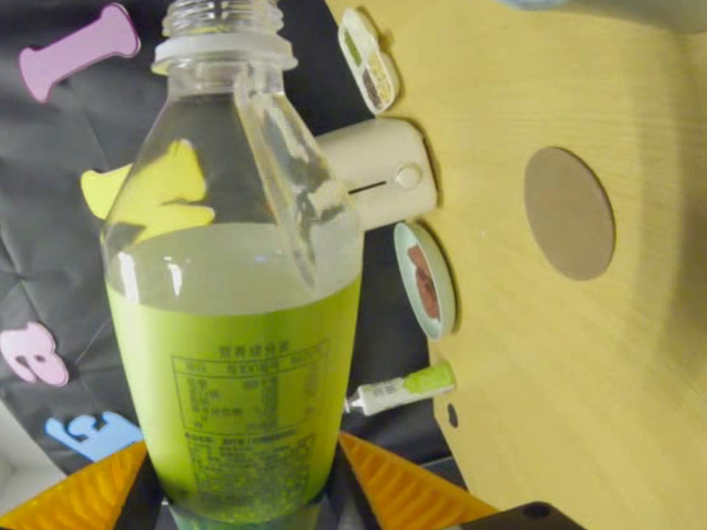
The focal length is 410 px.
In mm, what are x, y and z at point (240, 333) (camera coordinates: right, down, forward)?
(-21, 15, 76)

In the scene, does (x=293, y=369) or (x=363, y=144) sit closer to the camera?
(x=293, y=369)

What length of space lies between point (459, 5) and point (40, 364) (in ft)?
4.222

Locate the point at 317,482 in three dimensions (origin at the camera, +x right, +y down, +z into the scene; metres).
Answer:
(-0.007, 0.077, 0.110)

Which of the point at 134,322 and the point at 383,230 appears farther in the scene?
the point at 383,230

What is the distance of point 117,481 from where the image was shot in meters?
0.088

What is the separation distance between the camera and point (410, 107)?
573mm

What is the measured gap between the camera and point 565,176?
0.940 feet

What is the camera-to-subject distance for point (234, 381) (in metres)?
0.079

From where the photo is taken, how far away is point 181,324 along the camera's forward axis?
0.074m

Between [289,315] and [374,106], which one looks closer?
[289,315]

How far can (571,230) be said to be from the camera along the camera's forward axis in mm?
305

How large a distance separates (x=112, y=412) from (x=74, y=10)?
1228 mm

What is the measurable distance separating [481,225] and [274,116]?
18.45 inches

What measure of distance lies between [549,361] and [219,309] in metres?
0.416

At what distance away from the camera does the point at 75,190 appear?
718 millimetres

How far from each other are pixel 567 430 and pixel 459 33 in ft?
1.505

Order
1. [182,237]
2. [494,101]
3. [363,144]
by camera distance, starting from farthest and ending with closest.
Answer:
[363,144] > [494,101] > [182,237]

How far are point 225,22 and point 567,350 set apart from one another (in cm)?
39.4

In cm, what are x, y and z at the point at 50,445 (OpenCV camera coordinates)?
(-99.9, 74.5, 99.5)

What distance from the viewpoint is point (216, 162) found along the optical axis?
0.245 feet

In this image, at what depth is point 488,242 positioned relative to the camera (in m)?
0.511

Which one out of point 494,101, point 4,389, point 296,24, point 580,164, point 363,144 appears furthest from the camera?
point 4,389
